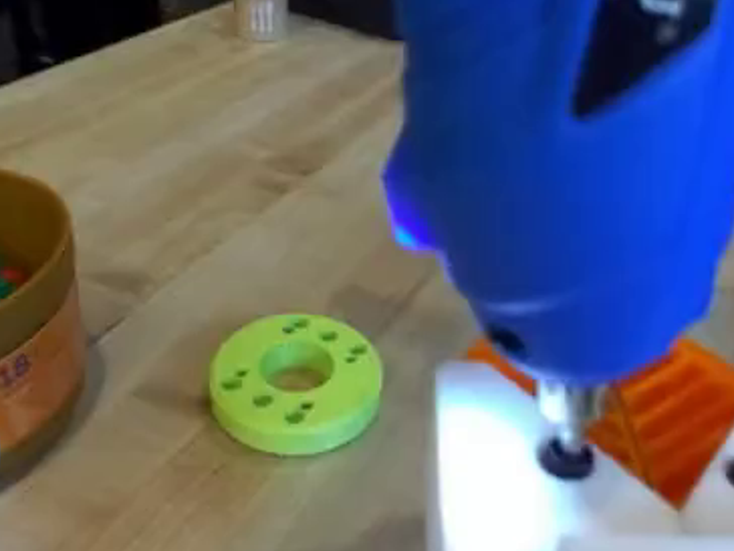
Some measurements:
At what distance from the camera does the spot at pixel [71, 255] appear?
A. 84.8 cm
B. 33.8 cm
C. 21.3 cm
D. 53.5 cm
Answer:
B
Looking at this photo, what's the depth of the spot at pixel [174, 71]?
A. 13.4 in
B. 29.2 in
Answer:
B
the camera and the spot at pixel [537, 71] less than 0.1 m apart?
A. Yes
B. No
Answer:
A
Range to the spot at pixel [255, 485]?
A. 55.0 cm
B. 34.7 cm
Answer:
B
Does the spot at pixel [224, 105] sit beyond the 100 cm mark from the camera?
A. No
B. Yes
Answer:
A
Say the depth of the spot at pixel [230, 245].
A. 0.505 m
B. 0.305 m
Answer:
A
